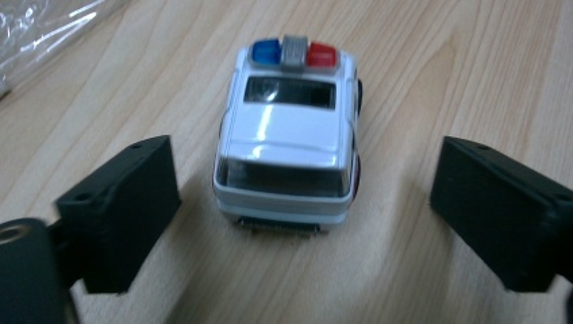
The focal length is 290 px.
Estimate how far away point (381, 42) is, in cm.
13.2
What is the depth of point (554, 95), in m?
0.122
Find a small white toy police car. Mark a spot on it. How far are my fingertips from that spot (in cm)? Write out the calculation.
Where the fingertips would meet: pixel (313, 178), depth ≈ 11.2 cm
Small white toy police car: pixel (289, 142), depth ≈ 8.1 cm
Ahead = object depth - fingertip depth = 8.1 - 11.2 = -3.1 cm
Right of the fingertips ≈ -0.9 cm
Down from the fingertips ≈ -1.2 cm
Straight-line distance = sqrt(ahead^2 + right^2 + down^2) = sqrt((-3.1)^2 + (-0.9)^2 + (-1.2)^2) = 3.4 cm
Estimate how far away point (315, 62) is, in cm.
9.0
